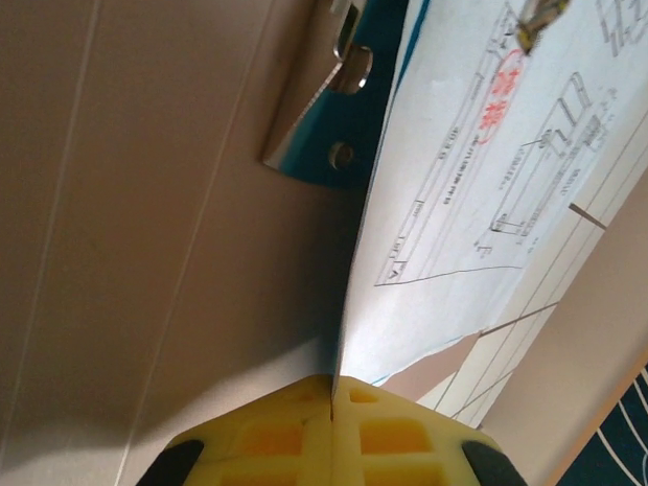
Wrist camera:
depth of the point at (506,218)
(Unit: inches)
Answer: approximately 7.1 in
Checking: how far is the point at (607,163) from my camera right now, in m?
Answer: approximately 0.287 m
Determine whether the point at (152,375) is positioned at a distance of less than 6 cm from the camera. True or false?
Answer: false
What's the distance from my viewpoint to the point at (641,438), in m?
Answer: approximately 0.505 m
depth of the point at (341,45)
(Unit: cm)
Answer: approximately 6.6 cm
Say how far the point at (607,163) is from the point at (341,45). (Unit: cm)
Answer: approximately 29.6 cm
